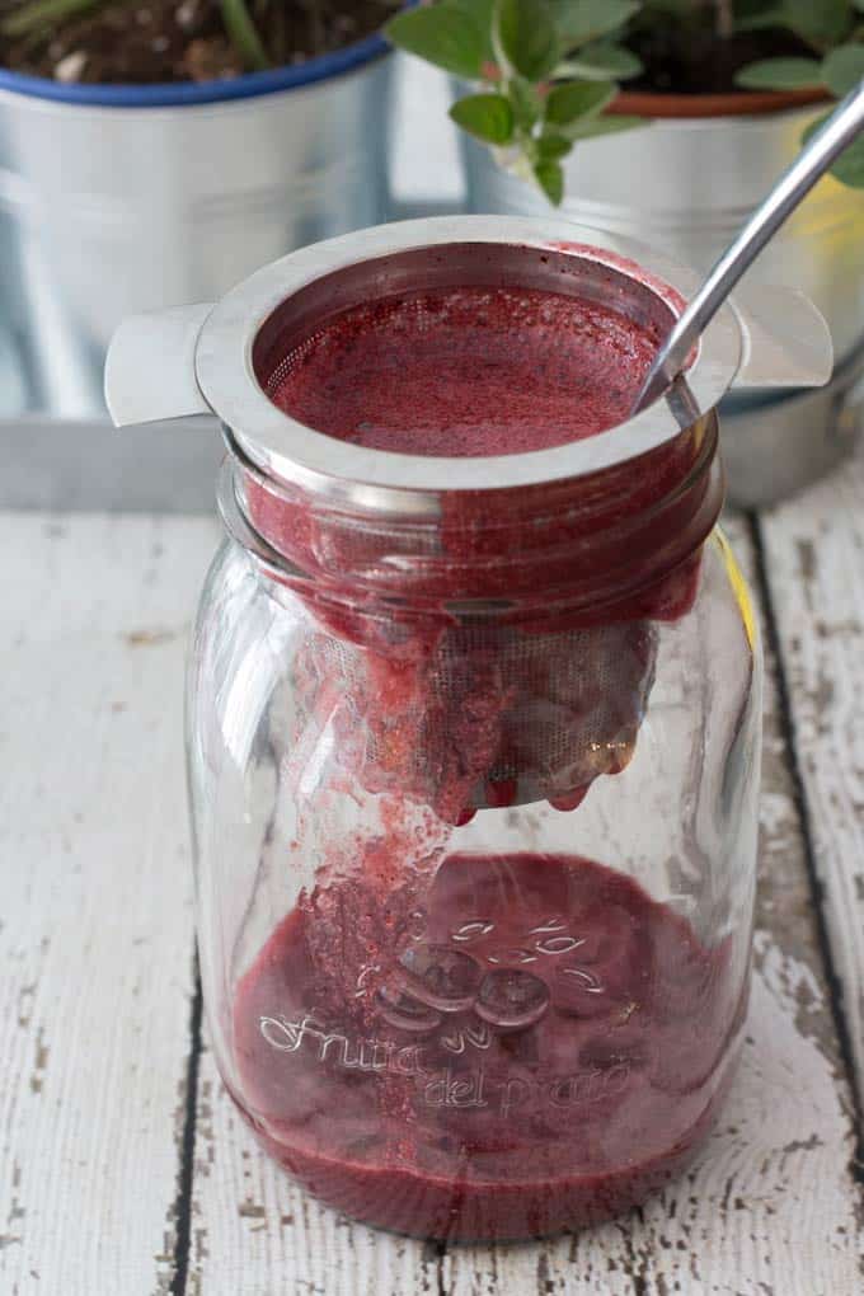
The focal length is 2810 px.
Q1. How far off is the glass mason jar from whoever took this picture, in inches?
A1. 19.7

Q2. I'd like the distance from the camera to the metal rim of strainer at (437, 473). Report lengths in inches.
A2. 18.3

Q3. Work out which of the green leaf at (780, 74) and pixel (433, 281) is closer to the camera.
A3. pixel (433, 281)

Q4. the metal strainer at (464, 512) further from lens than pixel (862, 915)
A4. nope

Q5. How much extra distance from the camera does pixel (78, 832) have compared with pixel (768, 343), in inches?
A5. 6.0

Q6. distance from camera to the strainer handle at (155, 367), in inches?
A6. 19.8

